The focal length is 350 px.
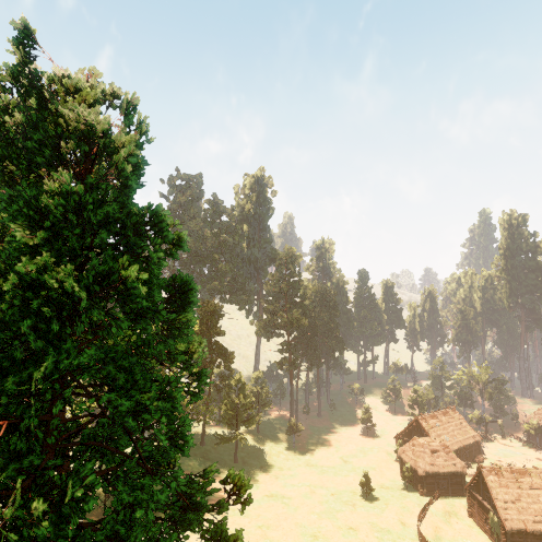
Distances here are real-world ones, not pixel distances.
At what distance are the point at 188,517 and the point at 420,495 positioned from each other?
51885 mm

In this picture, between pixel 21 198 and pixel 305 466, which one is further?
pixel 305 466

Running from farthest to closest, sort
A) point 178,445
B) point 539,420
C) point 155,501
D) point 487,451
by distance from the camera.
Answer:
1. point 539,420
2. point 487,451
3. point 178,445
4. point 155,501

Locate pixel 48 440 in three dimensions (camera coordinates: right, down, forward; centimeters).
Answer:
(-531, 404, 807)

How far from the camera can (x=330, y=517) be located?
43528 mm

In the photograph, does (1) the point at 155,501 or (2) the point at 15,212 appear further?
(2) the point at 15,212

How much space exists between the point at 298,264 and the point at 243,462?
39.0m

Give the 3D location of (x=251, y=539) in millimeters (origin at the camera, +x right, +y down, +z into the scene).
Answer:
(-2202, 29286, 38175)

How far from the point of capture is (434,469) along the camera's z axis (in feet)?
164

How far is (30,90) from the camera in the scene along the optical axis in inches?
339

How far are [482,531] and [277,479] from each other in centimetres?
2631

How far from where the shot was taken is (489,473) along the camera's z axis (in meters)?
43.1

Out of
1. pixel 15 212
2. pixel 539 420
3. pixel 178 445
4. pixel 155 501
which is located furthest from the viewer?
pixel 539 420

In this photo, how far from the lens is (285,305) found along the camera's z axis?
72.9 m

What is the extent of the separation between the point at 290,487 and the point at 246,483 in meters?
45.0

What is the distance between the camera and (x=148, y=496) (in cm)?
766

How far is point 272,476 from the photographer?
53.4m

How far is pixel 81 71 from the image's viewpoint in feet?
61.9

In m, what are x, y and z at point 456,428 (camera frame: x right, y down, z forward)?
(32.30, 27.75, 63.17)

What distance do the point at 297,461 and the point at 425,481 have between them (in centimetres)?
1956

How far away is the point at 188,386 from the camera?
11125 millimetres

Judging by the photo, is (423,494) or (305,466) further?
(305,466)

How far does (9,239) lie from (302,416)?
80674mm
